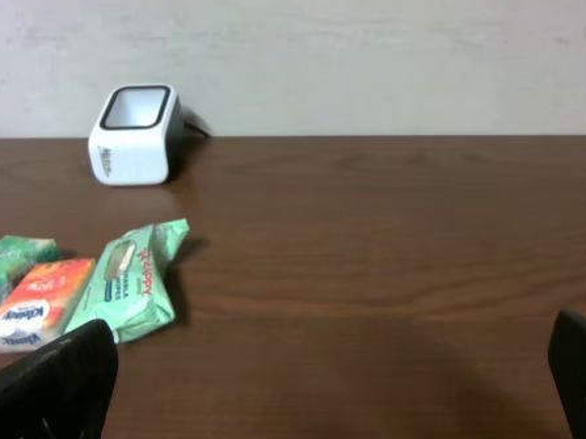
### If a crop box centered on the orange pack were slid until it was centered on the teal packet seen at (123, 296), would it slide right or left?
right

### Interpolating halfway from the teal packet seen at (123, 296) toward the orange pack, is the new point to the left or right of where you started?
left

